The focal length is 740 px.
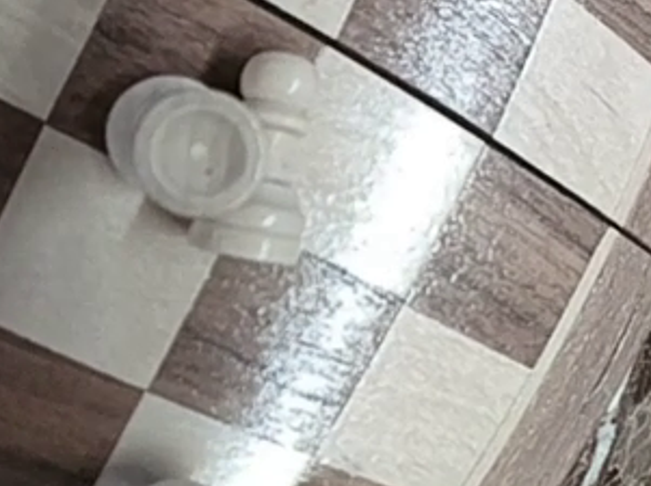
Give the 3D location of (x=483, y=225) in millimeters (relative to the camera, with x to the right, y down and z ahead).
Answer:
(26, -3, 120)

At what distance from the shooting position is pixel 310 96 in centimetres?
9.9

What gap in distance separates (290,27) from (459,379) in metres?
0.064

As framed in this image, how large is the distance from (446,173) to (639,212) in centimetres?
4.3

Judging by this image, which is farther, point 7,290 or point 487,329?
point 487,329

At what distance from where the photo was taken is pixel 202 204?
0.241 feet

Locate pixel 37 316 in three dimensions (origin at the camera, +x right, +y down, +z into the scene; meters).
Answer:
(-0.041, 0.011, 0.100)

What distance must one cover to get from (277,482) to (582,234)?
67mm

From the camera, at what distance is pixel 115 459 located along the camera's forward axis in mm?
108

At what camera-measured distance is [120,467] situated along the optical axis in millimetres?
109

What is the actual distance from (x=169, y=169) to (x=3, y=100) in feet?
0.120

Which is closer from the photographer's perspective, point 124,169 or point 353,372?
point 124,169

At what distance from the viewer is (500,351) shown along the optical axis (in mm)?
126

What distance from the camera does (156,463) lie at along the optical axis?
0.363 ft

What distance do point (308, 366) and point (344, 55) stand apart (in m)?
0.047

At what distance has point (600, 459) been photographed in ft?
0.578

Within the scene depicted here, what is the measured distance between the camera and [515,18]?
115 millimetres

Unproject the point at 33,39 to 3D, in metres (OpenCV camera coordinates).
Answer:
(-0.039, -0.027, 0.092)

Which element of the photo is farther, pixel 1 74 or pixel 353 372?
pixel 353 372

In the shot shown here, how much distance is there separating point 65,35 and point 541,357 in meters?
0.096

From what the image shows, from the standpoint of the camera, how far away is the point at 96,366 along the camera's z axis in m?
0.104
